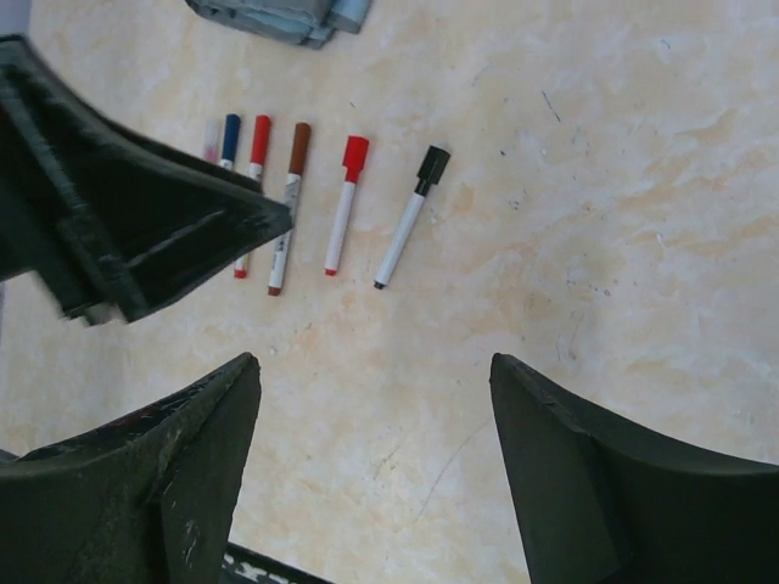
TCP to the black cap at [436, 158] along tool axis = 19.4 cm.
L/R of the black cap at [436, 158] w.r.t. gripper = Right.
